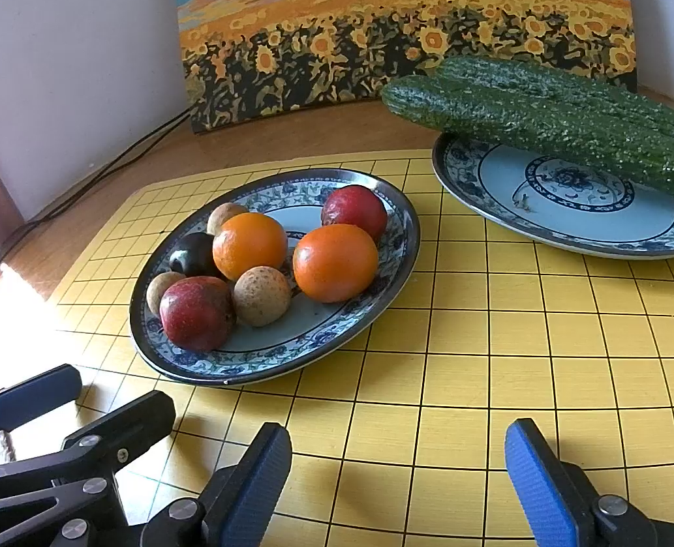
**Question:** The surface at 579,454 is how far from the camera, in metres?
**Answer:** 0.101 metres

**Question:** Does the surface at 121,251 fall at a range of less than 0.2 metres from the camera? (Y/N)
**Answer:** N

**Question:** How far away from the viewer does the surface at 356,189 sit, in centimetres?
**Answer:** 17.6 centimetres

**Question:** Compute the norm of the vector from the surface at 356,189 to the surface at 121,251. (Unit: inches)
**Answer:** 7.5 inches

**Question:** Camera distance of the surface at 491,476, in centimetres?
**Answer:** 10.5 centimetres

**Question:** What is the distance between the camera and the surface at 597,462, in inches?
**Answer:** 3.8 inches

